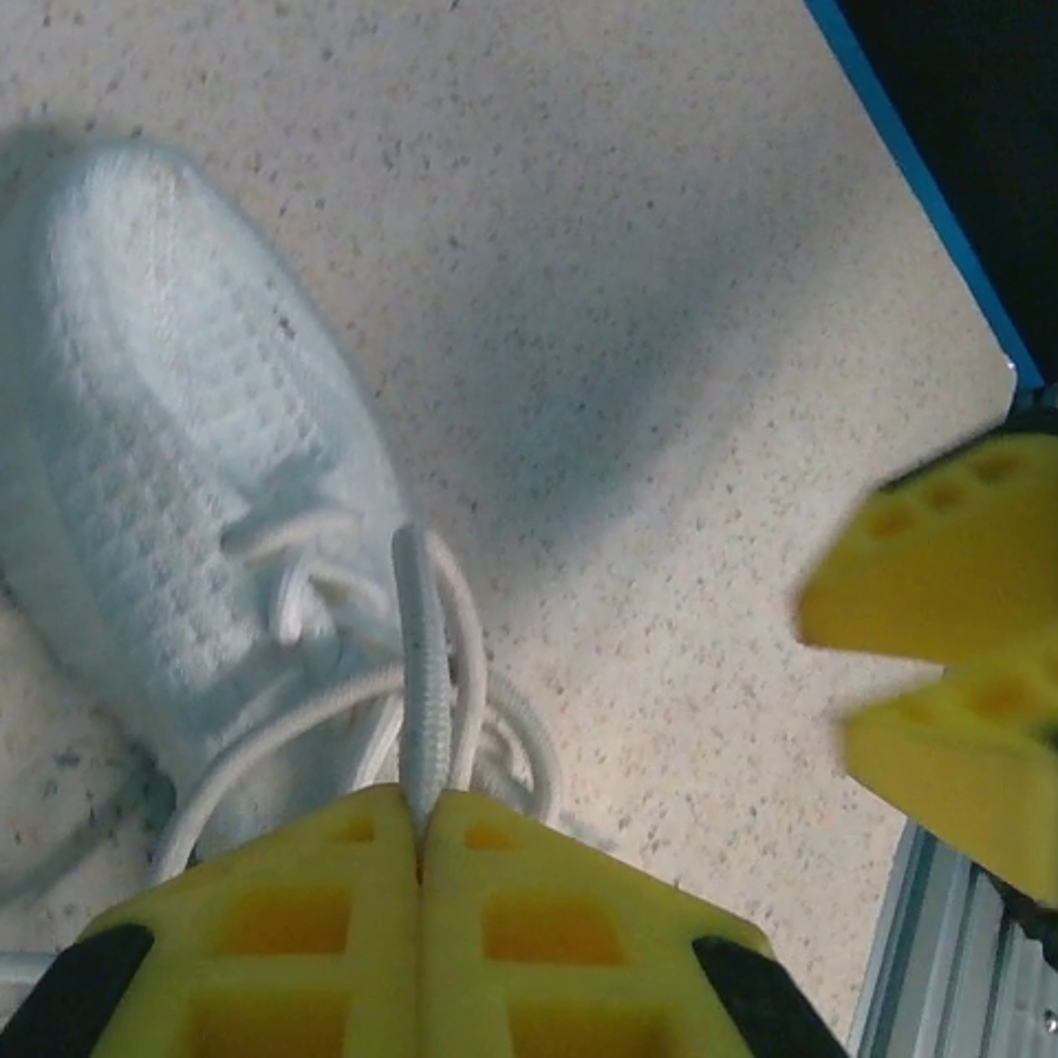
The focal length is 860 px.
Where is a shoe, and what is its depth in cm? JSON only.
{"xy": [190, 486], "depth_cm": 16.1}
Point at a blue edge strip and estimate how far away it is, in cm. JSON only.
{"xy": [871, 98], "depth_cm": 56.1}
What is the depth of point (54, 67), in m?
0.205
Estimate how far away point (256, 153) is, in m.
0.235
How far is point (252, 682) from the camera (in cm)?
14.8
